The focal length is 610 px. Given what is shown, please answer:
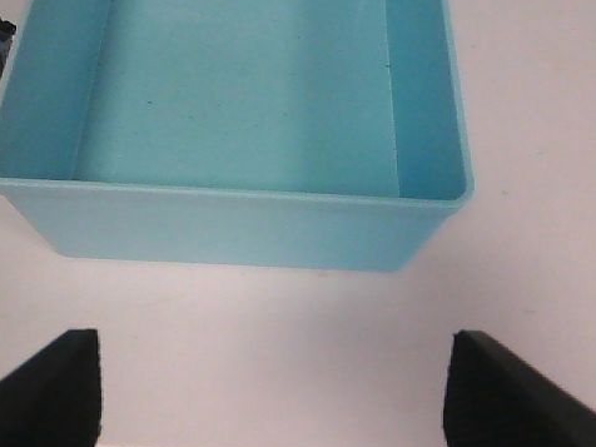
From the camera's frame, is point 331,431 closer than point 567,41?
Yes

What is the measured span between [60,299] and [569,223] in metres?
0.33

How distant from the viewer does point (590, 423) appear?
0.08 meters

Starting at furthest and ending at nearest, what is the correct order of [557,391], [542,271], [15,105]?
1. [542,271]
2. [15,105]
3. [557,391]

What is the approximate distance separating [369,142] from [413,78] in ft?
0.17

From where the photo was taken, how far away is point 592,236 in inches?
16.56

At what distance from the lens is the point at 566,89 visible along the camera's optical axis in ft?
1.57

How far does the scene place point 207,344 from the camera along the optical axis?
1.185 feet

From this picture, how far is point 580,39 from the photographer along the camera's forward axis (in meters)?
0.50

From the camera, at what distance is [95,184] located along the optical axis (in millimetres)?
287

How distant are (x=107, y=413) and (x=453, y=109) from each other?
0.25m

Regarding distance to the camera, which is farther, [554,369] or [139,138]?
[139,138]

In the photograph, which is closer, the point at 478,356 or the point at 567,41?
the point at 478,356

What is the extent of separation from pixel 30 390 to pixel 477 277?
34.7 cm

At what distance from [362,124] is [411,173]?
6.4cm

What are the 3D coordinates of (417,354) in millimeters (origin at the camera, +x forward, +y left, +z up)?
(371, -71, -78)

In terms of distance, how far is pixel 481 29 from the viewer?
1.636 ft

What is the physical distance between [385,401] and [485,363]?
10.56 inches

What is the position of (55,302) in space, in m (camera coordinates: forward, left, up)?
(0.364, 0.145, -0.047)

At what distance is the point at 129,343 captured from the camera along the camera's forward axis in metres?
0.36

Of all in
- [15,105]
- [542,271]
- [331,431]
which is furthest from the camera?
[542,271]

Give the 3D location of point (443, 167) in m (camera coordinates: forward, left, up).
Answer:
(0.336, -0.078, 0.030)

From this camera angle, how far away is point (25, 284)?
367 mm
